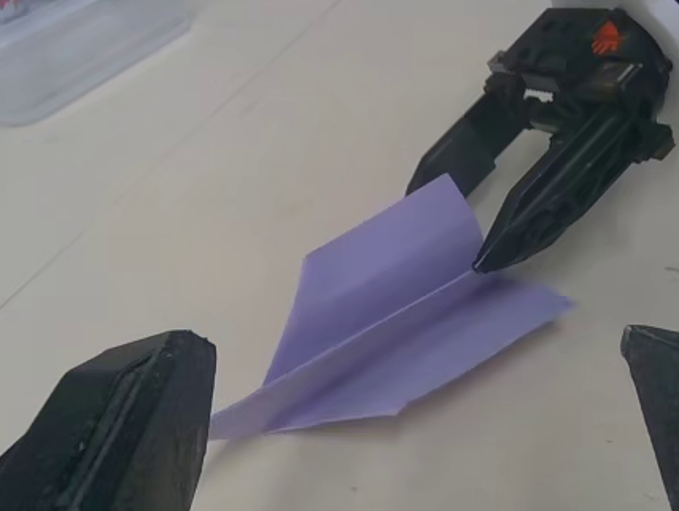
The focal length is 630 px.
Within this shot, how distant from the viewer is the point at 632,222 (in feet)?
0.85

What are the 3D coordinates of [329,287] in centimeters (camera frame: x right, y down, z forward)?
(-0.3, 1.2, 23.1)

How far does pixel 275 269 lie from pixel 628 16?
169 millimetres

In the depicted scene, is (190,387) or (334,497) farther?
(334,497)

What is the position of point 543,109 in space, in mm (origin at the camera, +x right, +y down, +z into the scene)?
(83, -59, 255)

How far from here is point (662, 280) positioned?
0.755 ft

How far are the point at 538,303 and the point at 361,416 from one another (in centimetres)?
7.9

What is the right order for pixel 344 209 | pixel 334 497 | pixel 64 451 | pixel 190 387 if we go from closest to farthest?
pixel 64 451 → pixel 190 387 → pixel 334 497 → pixel 344 209

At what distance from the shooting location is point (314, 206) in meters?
0.31

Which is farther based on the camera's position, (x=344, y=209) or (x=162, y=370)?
(x=344, y=209)

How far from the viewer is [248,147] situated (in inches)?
14.94

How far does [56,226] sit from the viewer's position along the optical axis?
0.36m

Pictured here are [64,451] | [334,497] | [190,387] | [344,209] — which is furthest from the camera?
[344,209]

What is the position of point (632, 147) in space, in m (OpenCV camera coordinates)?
(0.105, -0.039, 0.224)

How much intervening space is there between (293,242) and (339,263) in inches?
2.41

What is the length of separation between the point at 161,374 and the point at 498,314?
0.570 ft

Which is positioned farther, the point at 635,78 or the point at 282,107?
the point at 282,107

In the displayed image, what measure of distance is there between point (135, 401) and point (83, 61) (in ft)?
1.61

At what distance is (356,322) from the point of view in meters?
0.23

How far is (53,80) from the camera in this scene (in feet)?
1.58

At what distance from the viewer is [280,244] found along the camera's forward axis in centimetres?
29.5

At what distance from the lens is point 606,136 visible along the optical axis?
0.720 feet

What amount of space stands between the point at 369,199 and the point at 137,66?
0.31 meters
